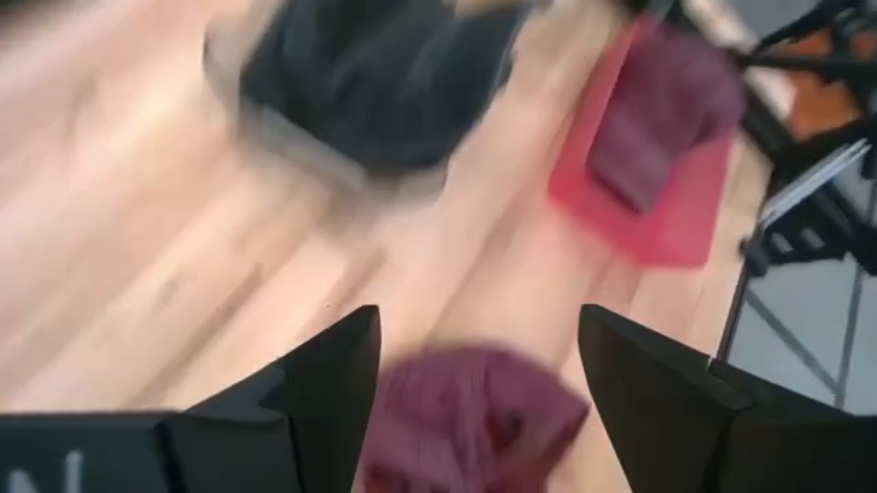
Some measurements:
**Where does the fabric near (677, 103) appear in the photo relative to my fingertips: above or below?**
above

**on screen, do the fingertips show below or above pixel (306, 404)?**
above

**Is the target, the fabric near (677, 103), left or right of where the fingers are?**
right

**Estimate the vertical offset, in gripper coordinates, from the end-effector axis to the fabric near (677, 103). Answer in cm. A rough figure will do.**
up by 4cm

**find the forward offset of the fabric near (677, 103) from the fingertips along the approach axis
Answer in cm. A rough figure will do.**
37cm

